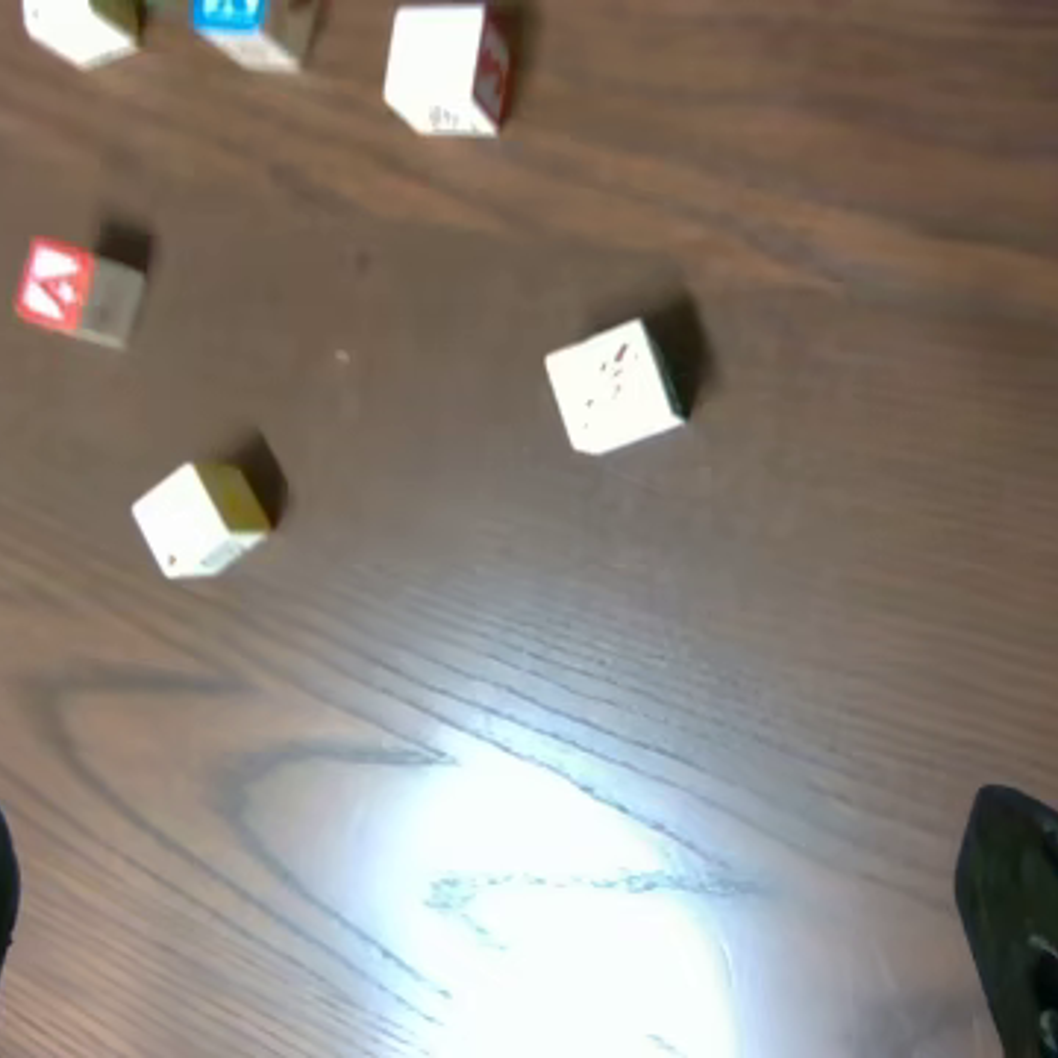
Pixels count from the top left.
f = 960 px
After rotating the image a quarter turn to the left, would the block at 448,72 sit below or above the cube at 615,398?
A: above
B: below

B

Which way in the image should the block at 448,72 be dragged so it ends up nearer the cube at 615,398, left or right?
A: left
B: right

B

